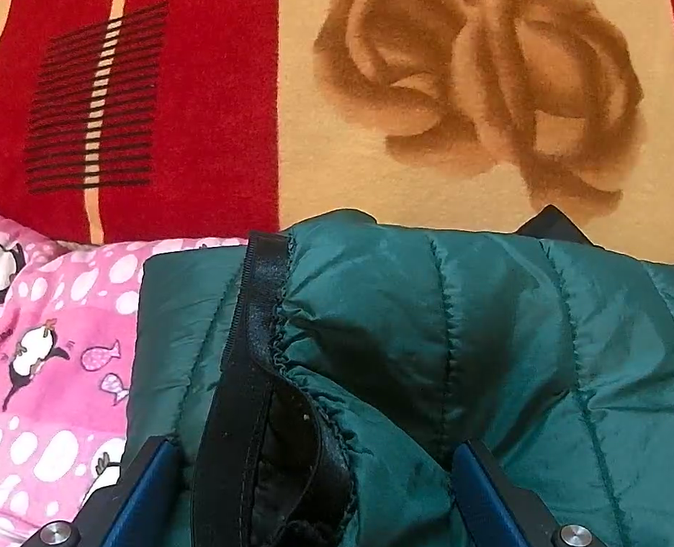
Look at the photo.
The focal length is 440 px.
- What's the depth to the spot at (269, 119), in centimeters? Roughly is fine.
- Maybe 25 cm.
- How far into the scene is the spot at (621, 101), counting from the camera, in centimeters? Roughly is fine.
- Depth: 21 cm.
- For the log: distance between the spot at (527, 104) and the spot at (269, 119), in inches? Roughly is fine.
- Around 6 in, point to point.
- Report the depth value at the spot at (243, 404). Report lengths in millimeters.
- 92 mm, roughly.
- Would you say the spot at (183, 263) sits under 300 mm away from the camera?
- Yes.
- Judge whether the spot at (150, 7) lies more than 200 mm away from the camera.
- Yes.
